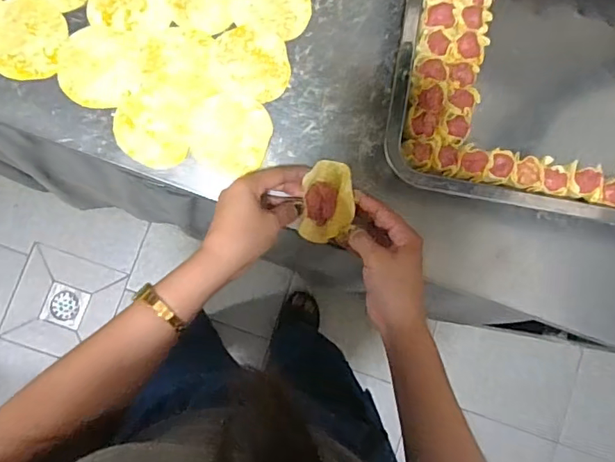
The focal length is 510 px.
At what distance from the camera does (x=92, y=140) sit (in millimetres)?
496

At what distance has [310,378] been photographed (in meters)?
1.27

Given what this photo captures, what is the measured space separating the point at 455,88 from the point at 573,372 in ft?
3.67

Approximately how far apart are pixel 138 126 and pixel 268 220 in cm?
17.6

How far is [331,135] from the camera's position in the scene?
52.9 cm

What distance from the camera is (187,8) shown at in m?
0.52

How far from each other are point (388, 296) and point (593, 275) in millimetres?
266

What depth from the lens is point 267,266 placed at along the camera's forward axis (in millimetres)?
1378

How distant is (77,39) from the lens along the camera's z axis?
1.638ft

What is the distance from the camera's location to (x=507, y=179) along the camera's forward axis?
1.709 feet

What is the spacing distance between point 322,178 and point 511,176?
189 millimetres

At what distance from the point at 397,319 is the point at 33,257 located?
42.76 inches

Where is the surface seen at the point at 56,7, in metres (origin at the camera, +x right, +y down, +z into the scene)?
(-0.252, -0.225, 0.497)

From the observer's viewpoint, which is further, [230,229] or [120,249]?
[120,249]

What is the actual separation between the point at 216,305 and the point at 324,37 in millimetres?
957

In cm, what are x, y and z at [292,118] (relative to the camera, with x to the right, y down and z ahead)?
(-1.6, -11.6, 52.5)

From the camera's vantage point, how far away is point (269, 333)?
4.126 ft

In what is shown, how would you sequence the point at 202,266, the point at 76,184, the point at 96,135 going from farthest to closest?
1. the point at 76,184
2. the point at 96,135
3. the point at 202,266

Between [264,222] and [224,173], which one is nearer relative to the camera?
[264,222]

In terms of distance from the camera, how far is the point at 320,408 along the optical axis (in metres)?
1.27

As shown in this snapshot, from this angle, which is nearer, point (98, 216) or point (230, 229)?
point (230, 229)

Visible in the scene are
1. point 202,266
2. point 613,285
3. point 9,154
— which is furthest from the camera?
point 9,154

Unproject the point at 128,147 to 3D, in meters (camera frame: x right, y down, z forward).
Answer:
(-0.178, -0.083, 0.495)
